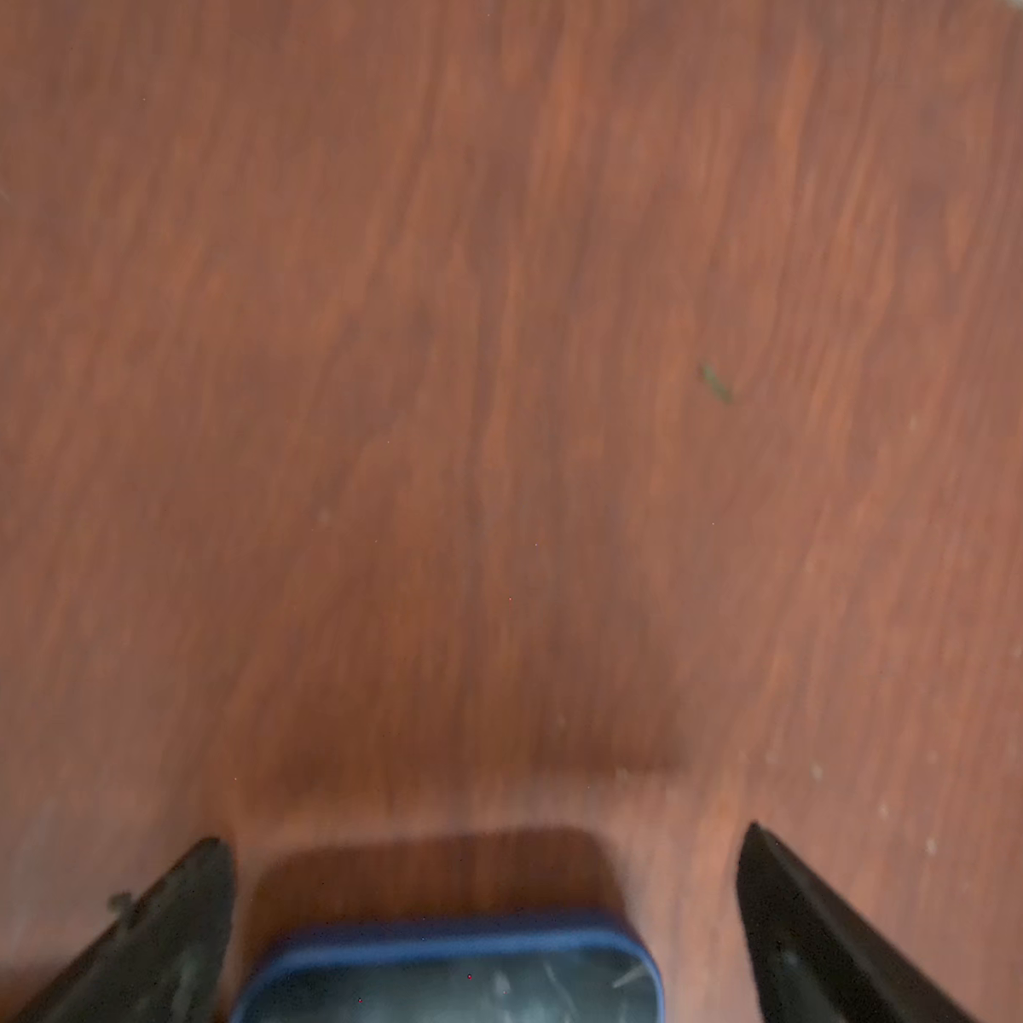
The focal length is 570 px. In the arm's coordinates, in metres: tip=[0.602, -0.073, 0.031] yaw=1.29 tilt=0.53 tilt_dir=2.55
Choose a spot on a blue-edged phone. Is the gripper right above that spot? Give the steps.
Blue-edged phone: at (445, 971)
Spot straight below the gripper: (479, 814)
Error right in the picture ≈ -0.007 m
Error up in the picture ≈ -0.020 m
Picture right, in the arm's axes = (cos(yaw), sin(yaw)) = (cos(1.29), sin(1.29)) = (0.277, 0.961)
Picture up, in the arm's axes = (-sin(yaw), cos(yaw)) = (-0.961, 0.277)
Move = error right × picture right + error up × picture up = -0.007 × (0.277, 0.961) + (-0.020) × (-0.961, 0.277) = (0.017, -0.012) m
Target = tip + move = (0.602, -0.073) + (0.017, -0.012) = (0.619, -0.085) m
Distance to move = √(0.017² + (-0.012)²) = 0.021 m
Lined up (within 0.02 m)? 0.021 ≥ 0.02, so no
